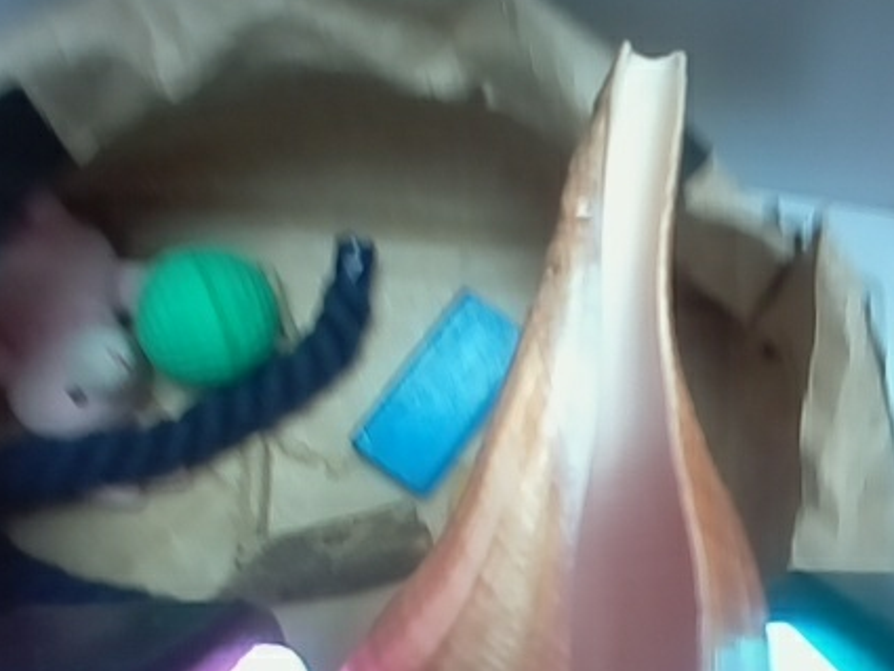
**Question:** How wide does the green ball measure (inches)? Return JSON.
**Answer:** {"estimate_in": 1.5}

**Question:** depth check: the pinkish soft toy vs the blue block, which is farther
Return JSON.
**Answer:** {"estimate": "blue block"}

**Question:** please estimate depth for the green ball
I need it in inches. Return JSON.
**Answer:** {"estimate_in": 7.1}

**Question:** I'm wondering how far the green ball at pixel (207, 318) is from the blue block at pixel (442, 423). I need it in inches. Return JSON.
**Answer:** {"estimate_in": 2.9}

